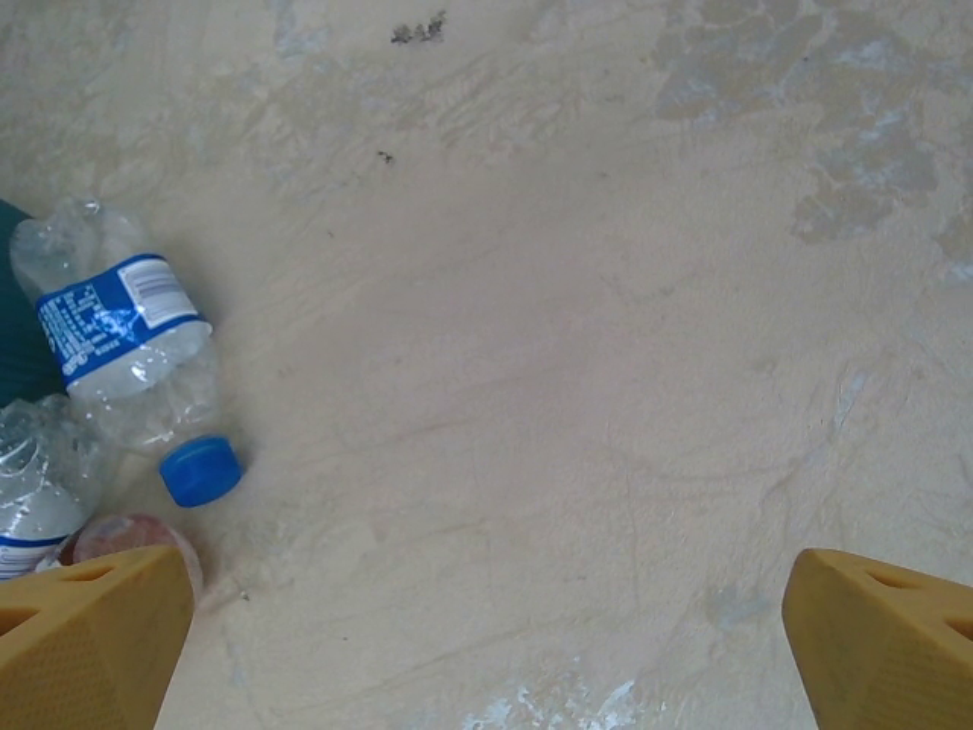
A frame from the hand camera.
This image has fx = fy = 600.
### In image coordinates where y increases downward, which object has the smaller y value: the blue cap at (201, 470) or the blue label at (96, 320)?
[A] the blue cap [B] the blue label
B

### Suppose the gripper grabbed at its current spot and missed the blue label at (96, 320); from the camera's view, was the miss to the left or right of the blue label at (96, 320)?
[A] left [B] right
B

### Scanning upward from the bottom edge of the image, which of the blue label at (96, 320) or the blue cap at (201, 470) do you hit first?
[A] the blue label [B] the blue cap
B

